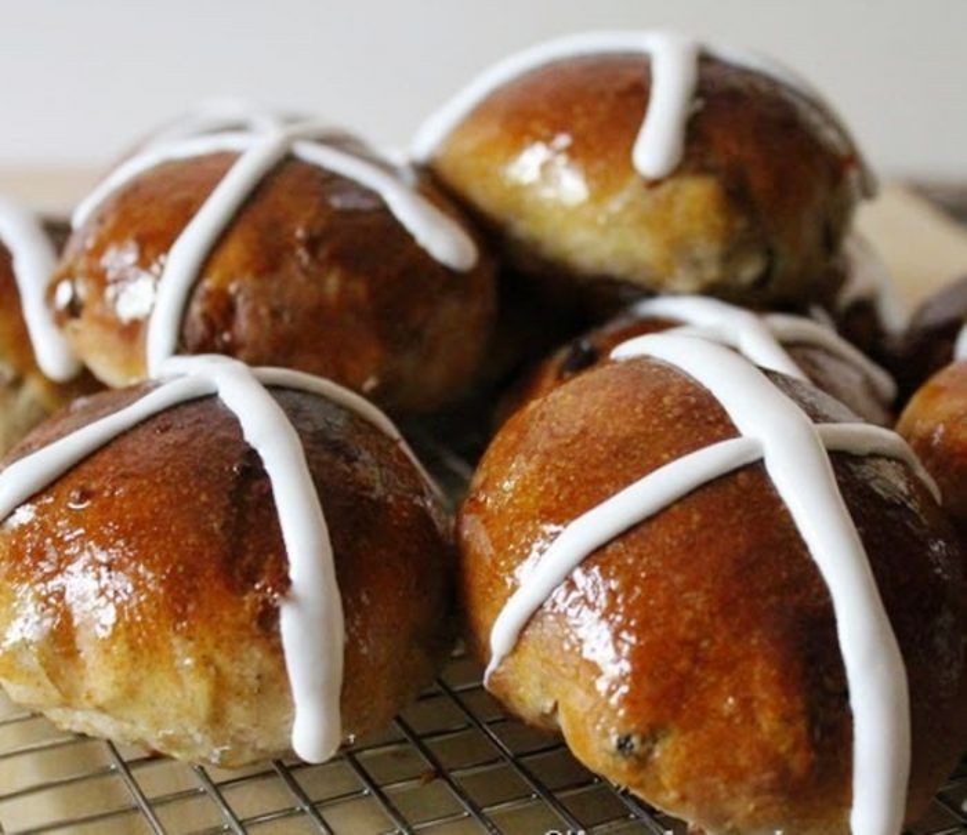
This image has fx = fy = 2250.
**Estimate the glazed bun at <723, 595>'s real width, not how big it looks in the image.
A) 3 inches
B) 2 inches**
A) 3 inches

